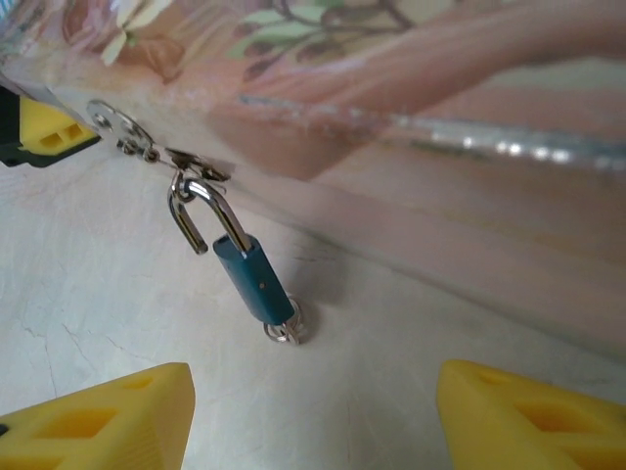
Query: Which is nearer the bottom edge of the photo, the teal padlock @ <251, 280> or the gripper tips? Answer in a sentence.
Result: The gripper tips are nearer the bottom of the photo than the teal padlock @ <251, 280>.
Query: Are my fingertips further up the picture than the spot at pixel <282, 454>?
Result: Yes.
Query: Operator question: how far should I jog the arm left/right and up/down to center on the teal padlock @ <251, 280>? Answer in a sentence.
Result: Before approaching the teal padlock @ <251, 280>, the arm must first move 1.8 cm to the left and 1.3 cm up.
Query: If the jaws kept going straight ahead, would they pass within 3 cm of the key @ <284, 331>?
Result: Yes
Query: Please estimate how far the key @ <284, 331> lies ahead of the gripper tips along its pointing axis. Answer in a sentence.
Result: To be level with the key @ <284, 331>, the gripper must still advance 3.3 cm.
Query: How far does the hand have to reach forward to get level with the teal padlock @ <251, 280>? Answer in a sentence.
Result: Ignoring sideways offset, the teal padlock @ <251, 280> is ahead of the fingertips along the approach axis by 2.5 cm.
